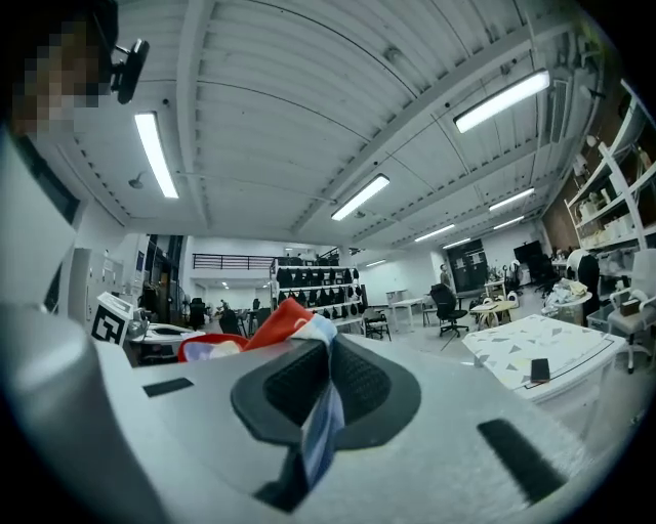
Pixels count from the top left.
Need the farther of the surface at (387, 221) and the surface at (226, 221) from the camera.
the surface at (387, 221)
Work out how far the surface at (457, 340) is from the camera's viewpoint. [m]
2.23 metres
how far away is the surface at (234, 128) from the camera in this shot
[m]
1.19 metres
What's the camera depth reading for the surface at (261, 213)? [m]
2.91 metres
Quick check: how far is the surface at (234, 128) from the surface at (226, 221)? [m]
2.20 metres
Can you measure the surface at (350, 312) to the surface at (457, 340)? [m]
2.33 metres
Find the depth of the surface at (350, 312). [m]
3.45 metres
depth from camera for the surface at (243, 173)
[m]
1.84 metres
